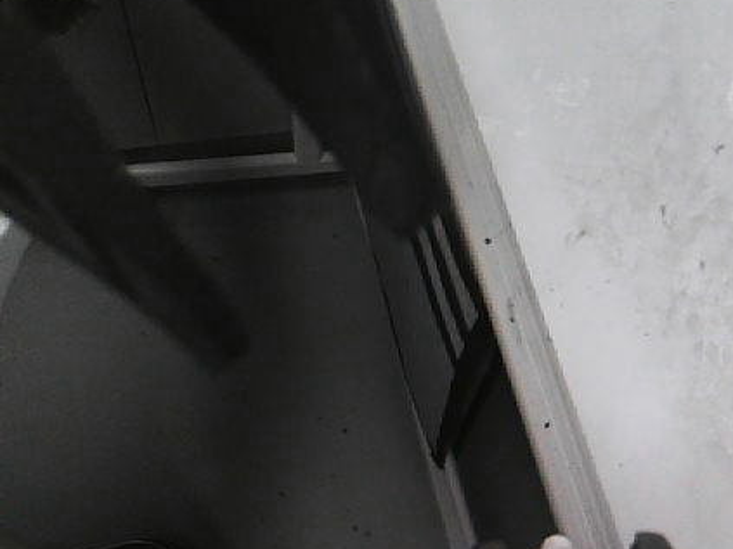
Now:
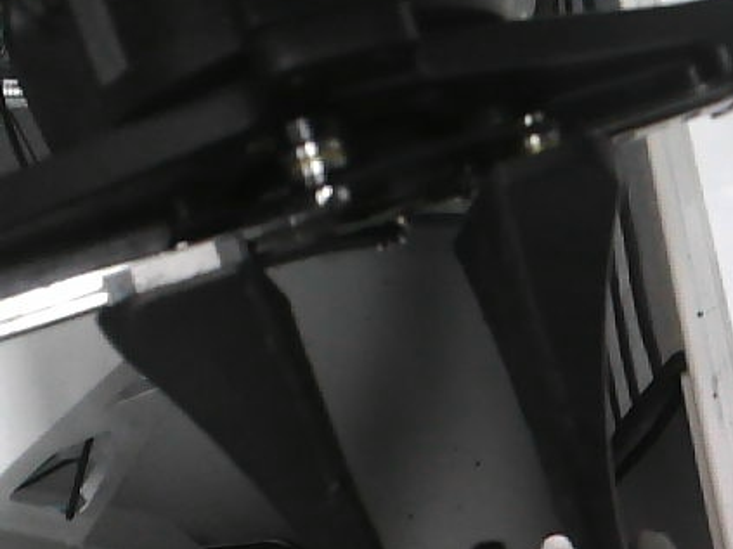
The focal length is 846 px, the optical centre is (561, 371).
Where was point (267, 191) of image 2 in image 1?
moved
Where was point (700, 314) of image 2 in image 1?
[488, 241]
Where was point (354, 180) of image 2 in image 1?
moved
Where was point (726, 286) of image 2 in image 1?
[510, 209]
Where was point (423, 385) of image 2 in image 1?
[269, 354]
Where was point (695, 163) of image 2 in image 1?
[464, 86]
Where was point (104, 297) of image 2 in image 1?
moved
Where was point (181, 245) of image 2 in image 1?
out of view
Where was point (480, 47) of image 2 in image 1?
moved
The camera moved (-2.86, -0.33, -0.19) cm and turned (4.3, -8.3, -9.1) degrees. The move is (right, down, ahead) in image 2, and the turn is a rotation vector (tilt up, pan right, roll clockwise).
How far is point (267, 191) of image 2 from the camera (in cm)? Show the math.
Same point in image 1: it moved, so can't triangulate
Depth: about 12.7 cm
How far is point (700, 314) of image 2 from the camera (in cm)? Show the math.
Same point in image 1: (488, 241)
Lens distortion: small
Corrected for the turn = (488, 241) rotated by (-4.3, 8.3, 9.1) degrees = (627, 305)
Disparity in x = 627 - 700 = -73 px
Pixels from centre = 627 - 561 = 66 px
Depth = (focal length * move right - pixels from centre * move ahead) / disparity = (846 * (-2.86) - 66 * (-0.19)) / (-73) = (-2419.56 - (-12.54)) / (-73) = -2407.02 / (-73) = 33.0 cm
